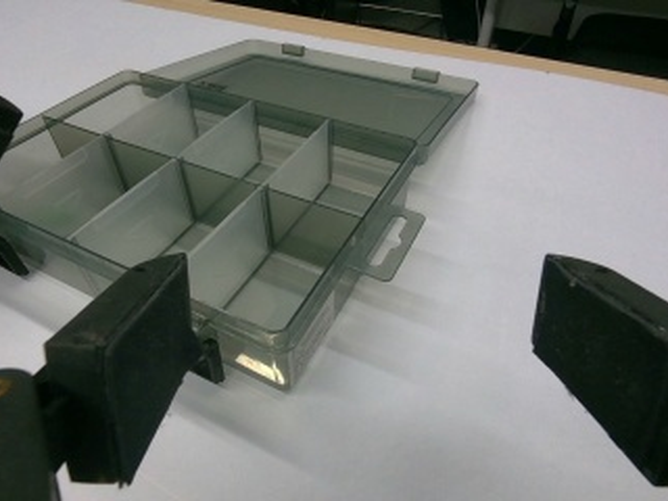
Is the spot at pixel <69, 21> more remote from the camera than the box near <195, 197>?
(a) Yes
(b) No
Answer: (a) Yes
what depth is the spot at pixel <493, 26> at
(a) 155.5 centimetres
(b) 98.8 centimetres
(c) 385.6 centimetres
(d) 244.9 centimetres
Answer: (a) 155.5 centimetres
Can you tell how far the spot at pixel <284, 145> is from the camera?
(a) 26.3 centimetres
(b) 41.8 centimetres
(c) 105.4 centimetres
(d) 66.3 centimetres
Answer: (a) 26.3 centimetres
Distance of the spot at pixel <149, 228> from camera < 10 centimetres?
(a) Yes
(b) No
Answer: (b) No
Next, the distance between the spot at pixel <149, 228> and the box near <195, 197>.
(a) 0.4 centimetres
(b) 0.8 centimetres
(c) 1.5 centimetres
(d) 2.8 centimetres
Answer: (d) 2.8 centimetres
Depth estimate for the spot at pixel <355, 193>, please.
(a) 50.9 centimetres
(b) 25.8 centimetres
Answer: (b) 25.8 centimetres
